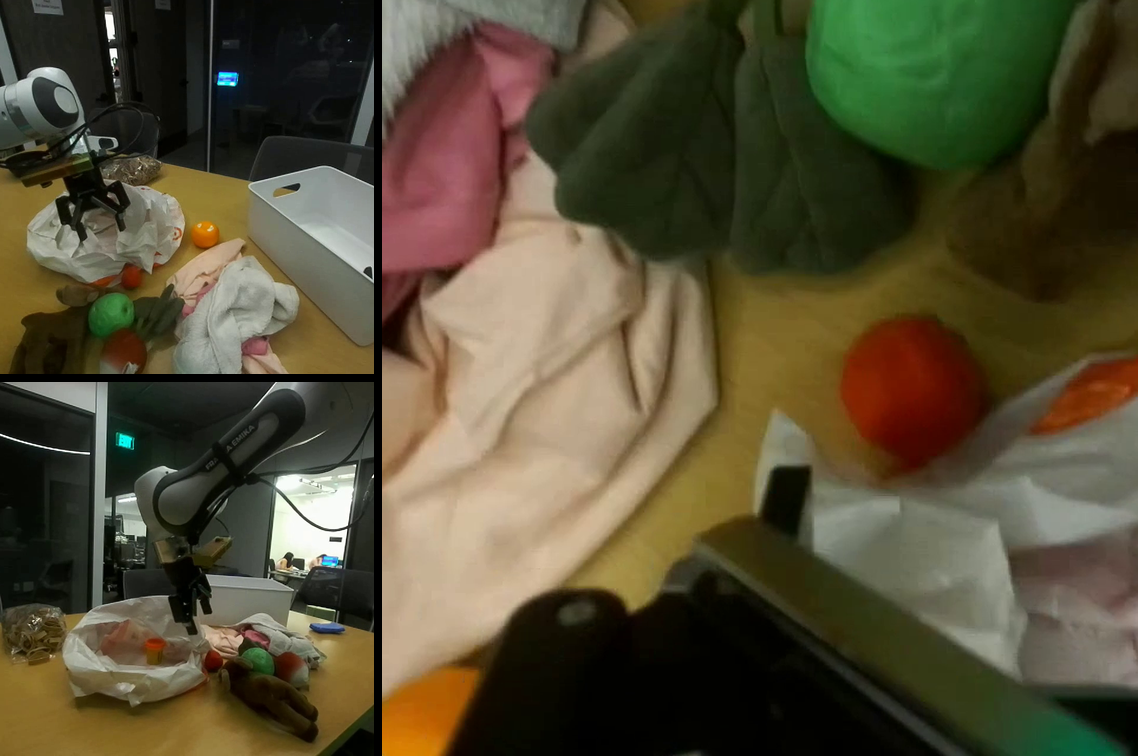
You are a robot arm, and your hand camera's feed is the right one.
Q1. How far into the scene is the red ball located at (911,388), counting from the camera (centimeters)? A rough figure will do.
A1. Close to 27 cm.

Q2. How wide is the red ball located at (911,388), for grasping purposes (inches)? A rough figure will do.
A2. Around 2 in across.

